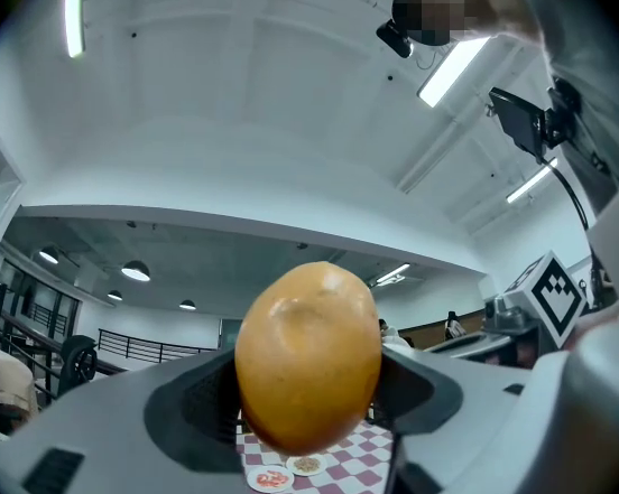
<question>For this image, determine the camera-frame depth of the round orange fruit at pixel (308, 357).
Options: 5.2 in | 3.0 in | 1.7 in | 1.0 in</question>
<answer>3.0 in</answer>
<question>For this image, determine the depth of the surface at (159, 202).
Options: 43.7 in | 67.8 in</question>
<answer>43.7 in</answer>
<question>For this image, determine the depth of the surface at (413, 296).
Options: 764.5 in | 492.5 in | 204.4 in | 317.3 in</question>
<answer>204.4 in</answer>
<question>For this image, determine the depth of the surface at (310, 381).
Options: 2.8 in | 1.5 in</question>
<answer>2.8 in</answer>
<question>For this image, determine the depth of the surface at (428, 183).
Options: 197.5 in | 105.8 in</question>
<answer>105.8 in</answer>
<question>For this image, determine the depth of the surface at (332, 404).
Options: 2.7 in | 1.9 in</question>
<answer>2.7 in</answer>
